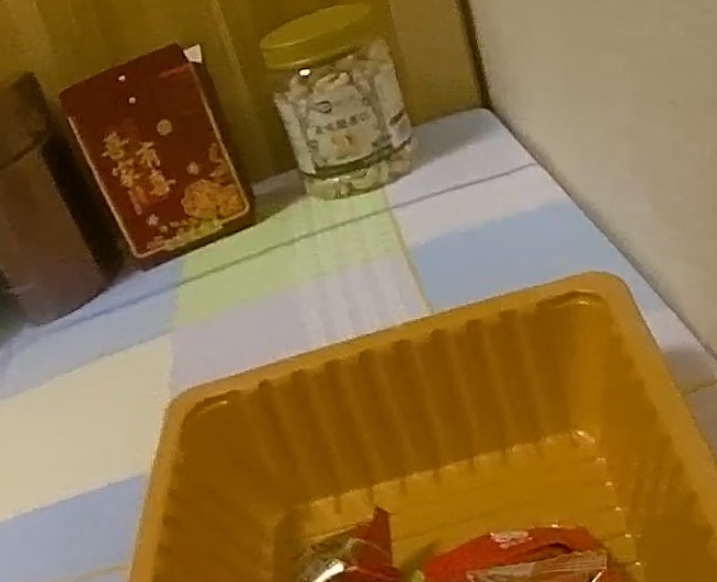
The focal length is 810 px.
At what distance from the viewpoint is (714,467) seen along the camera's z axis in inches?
9.37

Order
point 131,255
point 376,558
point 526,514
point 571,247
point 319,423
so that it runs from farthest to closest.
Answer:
1. point 131,255
2. point 571,247
3. point 319,423
4. point 526,514
5. point 376,558

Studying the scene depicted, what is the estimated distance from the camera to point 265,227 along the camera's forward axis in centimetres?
66.8

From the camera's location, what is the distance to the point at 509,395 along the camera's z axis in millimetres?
359

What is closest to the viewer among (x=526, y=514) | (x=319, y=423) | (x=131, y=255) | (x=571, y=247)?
(x=526, y=514)

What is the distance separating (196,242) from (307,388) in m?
0.341

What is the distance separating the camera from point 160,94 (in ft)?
2.018

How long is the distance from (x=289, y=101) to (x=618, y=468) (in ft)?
1.384

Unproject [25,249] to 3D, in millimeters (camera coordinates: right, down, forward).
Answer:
(-279, -42, 649)

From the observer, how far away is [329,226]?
2.079ft

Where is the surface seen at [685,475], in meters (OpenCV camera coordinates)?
(0.103, 0.057, 0.241)

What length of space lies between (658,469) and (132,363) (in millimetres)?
396

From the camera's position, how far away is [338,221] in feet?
2.079

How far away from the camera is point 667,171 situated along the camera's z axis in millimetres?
375

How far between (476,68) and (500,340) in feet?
1.467

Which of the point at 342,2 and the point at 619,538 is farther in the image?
the point at 342,2

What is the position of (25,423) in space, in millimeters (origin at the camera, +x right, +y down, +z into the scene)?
(-242, 86, 553)

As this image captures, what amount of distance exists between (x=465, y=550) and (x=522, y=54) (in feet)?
1.334

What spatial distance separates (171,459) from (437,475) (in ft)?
0.399

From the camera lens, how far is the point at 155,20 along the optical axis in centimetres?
67.5

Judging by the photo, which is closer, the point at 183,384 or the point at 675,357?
the point at 675,357

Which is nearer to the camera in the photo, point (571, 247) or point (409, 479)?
point (409, 479)

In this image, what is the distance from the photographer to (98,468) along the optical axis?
18.63 inches
